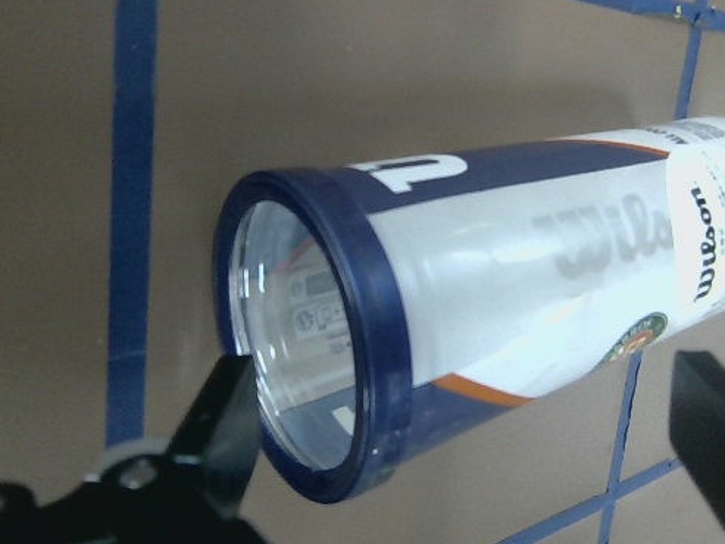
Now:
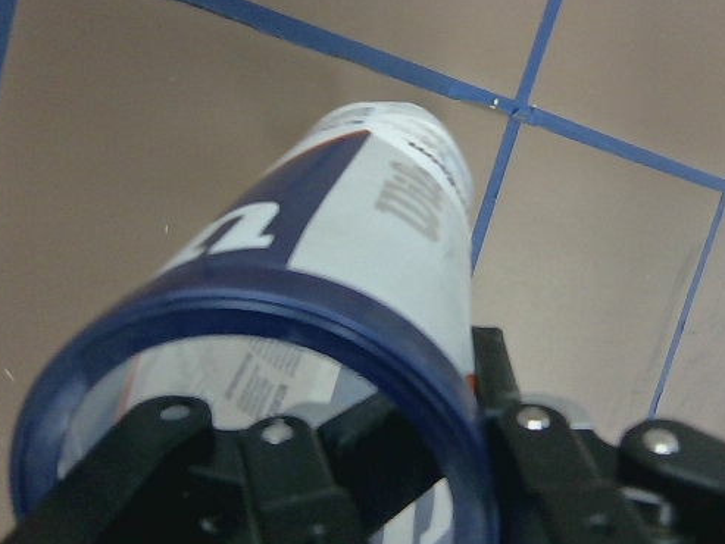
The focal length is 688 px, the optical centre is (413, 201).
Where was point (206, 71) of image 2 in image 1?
[383, 31]
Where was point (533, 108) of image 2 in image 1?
[712, 9]
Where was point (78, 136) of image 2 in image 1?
[254, 143]
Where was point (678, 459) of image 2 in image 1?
on the gripper
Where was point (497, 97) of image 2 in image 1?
[679, 3]
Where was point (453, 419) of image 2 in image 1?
moved
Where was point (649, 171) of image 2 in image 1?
out of view
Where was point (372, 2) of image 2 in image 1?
out of view
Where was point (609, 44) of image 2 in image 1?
out of view
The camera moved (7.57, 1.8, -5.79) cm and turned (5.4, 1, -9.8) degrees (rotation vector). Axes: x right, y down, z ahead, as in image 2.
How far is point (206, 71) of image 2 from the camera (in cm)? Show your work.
Same point in image 1: (383, 31)
Lens distortion: small
Corrected for the turn = (383, 31) rotated by (-5.4, -1, 9.8) degrees = (395, 94)
Parallax in x = 395 − 206 = 189 px
Pixels from centre = 395 − 413 = -18 px
Depth = (focal length × move right − pixels from centre × move ahead) ÷ parallax = (688 × 7.57 − (-18) × (-5.79)) ÷ 189 = (5208.16 − 104.22) ÷ 189 = 5103.94 ÷ 189 = 27.0 cm
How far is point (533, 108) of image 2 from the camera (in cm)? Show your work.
Same point in image 1: (712, 9)
Lens distortion: small
Corrected for the turn = (712, 9) rotated by (-5.4, -1, 9.8) degrees = (715, 129)
Parallax in x = 715 − 533 = 182 px
Pixels from centre = 715 − 413 = 302 px
Depth = (focal length × move right − pixels from centre × move ahead) ÷ parallax = (688 × 7.57 − 302 × (-5.79)) ÷ 182 = (5208.16 − (-1748.58)) ÷ 182 = 6956.74 ÷ 182 = 38.2 cm
